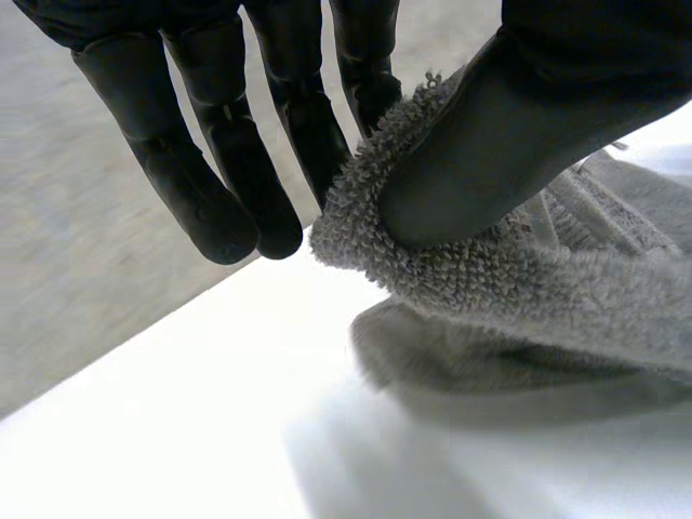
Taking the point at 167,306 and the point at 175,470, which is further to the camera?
the point at 167,306

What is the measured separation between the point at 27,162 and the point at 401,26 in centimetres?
55.6

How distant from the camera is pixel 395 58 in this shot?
66.8cm

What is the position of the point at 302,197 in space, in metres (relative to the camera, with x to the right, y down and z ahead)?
(-0.070, -0.102, 0.661)

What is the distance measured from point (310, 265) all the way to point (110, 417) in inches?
10.47

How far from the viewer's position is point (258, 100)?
1.976ft

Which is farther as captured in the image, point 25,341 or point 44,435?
point 25,341

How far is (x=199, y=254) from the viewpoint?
0.619 meters

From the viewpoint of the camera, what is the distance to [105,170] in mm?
548

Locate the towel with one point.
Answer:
(520, 281)

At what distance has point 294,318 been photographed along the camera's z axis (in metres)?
0.423

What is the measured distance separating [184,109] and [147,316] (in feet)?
0.965

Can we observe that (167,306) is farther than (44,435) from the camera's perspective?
Yes

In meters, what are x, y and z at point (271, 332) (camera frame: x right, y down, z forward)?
(-0.074, 0.069, 0.422)

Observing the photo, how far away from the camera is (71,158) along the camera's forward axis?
20.87 inches

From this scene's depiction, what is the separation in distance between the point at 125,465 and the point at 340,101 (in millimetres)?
541

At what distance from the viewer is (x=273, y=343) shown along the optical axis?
40.1 cm

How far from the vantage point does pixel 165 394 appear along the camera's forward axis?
1.355ft
